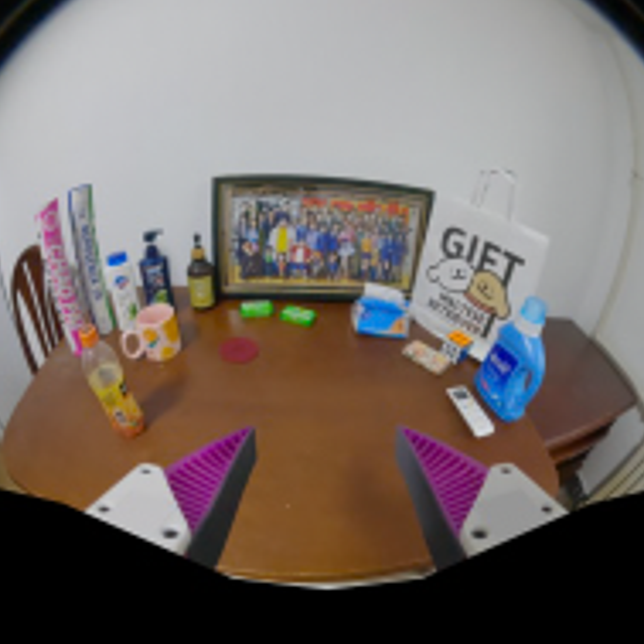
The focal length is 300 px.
### Where in the image can you see a blue bottle?
column 512, row 362

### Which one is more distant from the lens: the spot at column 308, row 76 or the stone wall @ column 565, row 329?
stone wall not found

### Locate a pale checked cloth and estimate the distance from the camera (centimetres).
pale checked cloth not found

### Find the orange cup. Give the pixel, then the depth in centimetres.
column 148, row 335, 55.3 centimetres

### How far off is the desk @ column 322, row 451 from whoever took this picture? Measure in centimetres.
45.3

### Is the spot at column 533, row 362 located more distant from the camera compared to the spot at column 431, row 369?
no

### Find a yellow container and give the pixel.
column 110, row 386

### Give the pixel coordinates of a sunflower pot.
can't see any sunflower pot

